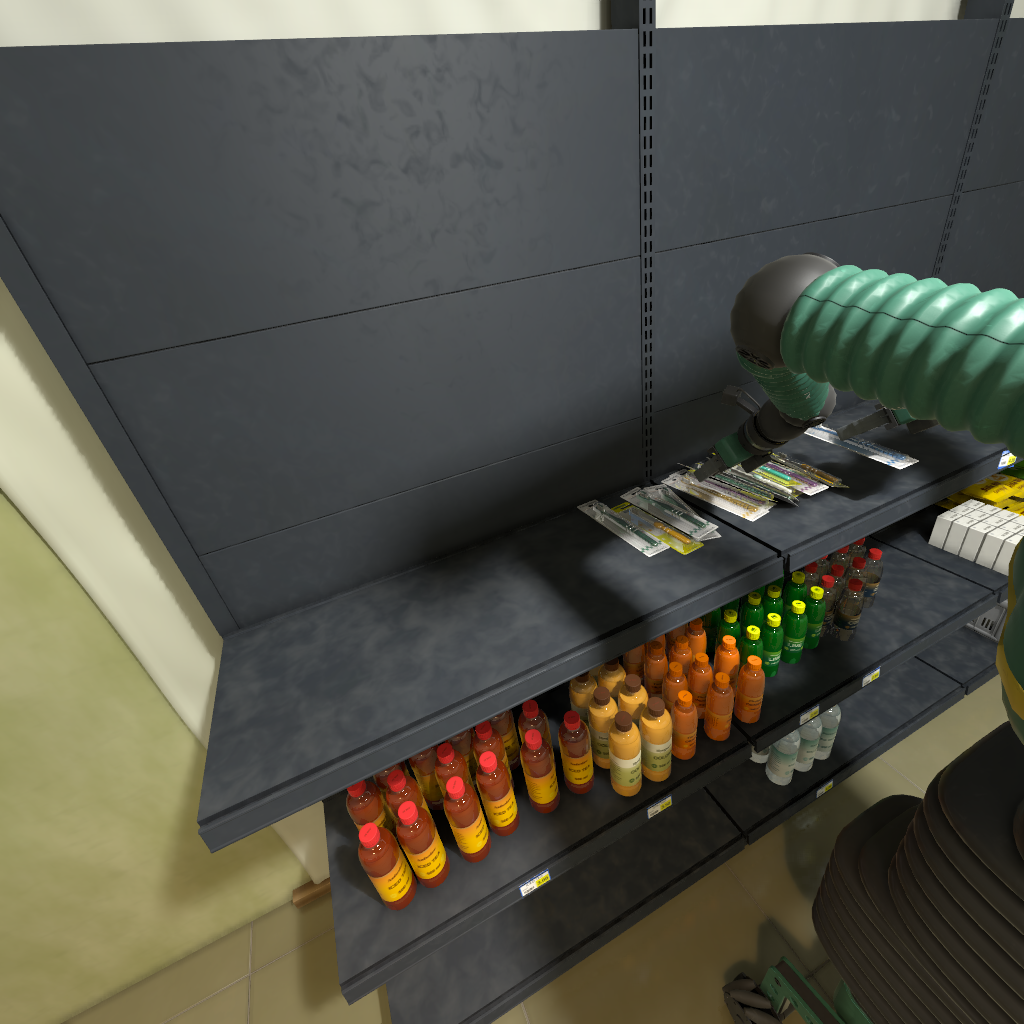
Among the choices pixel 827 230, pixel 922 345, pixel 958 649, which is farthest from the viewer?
pixel 958 649

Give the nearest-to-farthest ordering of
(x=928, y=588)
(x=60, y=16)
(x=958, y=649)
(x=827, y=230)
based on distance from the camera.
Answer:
1. (x=60, y=16)
2. (x=827, y=230)
3. (x=928, y=588)
4. (x=958, y=649)

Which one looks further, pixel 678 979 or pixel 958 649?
pixel 958 649

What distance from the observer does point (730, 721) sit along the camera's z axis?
1.045 meters

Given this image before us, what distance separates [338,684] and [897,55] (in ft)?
5.005

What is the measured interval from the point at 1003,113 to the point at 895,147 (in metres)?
0.358

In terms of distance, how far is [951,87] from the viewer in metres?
0.999

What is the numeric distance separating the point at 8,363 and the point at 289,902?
146.7 centimetres

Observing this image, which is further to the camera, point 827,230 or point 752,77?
point 827,230

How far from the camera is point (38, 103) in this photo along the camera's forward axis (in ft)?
1.681

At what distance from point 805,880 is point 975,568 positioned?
1.012m

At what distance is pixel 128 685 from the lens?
0.908 m

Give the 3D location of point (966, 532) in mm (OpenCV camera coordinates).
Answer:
(1363, 61, 1426)

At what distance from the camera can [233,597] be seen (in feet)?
2.676

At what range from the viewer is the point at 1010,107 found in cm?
109.0

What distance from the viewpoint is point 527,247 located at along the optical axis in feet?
2.559

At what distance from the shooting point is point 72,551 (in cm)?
76.7

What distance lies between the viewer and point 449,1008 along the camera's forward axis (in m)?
1.018

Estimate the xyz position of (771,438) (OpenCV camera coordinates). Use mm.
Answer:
(400, -113, 733)

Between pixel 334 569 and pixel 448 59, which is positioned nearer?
pixel 448 59

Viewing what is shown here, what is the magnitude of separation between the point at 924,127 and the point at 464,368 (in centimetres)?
113.5

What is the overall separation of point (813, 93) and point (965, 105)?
47.2cm

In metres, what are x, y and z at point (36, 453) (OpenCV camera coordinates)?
(-0.702, -0.086, 0.702)
